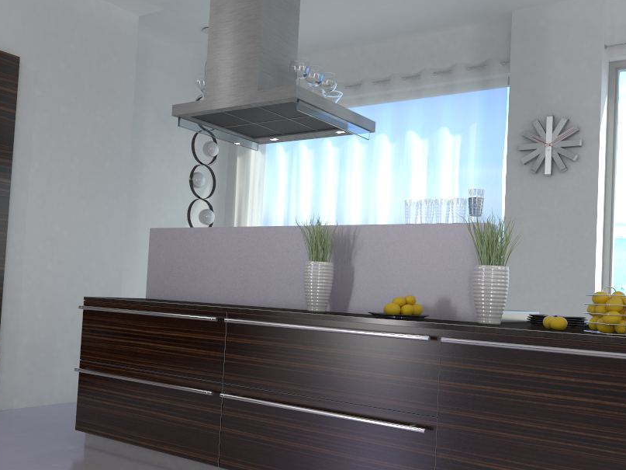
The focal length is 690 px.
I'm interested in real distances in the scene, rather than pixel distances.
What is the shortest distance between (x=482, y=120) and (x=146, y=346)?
156 inches

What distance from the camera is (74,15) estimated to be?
17.4 feet

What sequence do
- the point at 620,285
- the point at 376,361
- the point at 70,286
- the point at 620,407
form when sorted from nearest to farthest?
the point at 620,407
the point at 376,361
the point at 70,286
the point at 620,285

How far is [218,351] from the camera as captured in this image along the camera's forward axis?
3.31m

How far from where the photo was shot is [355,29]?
6726mm

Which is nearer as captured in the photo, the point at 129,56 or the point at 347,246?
the point at 347,246

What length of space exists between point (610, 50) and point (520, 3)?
33.2 inches

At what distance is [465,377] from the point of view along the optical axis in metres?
2.61

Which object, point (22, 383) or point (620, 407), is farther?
point (22, 383)

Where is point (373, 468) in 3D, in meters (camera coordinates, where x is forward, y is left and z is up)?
(2.78, -0.25, -0.95)

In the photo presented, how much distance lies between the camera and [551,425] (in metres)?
2.42

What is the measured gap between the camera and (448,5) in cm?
612

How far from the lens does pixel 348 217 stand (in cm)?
702

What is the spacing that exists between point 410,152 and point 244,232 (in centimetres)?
321

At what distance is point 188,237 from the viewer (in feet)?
13.6

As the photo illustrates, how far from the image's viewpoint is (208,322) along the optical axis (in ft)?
11.0

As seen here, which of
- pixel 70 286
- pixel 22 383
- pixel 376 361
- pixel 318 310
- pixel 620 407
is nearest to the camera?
pixel 620 407

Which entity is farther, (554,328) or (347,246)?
(347,246)

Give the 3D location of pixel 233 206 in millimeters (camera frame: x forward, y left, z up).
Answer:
(7901, 920, 329)

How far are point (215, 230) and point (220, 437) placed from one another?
127 centimetres

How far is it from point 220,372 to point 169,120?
4.57 meters

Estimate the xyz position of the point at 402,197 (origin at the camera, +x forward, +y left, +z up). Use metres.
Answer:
(6.68, -0.86, 0.36)

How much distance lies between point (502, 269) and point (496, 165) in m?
3.45
